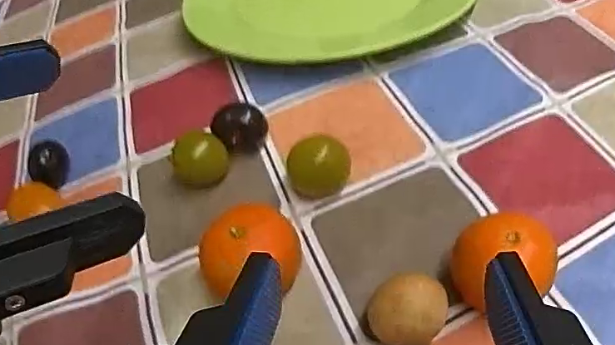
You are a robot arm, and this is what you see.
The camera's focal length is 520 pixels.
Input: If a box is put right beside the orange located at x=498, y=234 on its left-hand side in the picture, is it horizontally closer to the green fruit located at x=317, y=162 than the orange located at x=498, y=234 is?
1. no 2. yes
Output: 2
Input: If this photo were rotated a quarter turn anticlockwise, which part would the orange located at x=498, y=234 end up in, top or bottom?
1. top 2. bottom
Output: 1
